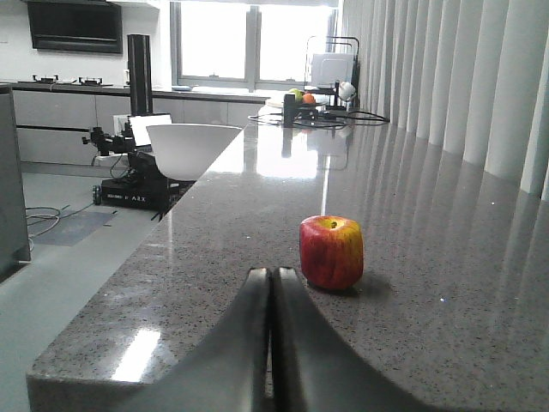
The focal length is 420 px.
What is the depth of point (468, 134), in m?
1.146
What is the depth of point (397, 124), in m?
1.906
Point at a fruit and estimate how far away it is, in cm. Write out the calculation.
Position in the image: (330, 239)
Opposite edges: (331, 215), (331, 289)
Span in the image = 289 - 215 = 74 px
Actual span ≈ 7.6 cm
Distance = focal length × actual span / span in the image = 420 × 7.6 / 74 = 43.1 cm
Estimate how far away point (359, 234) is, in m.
0.418
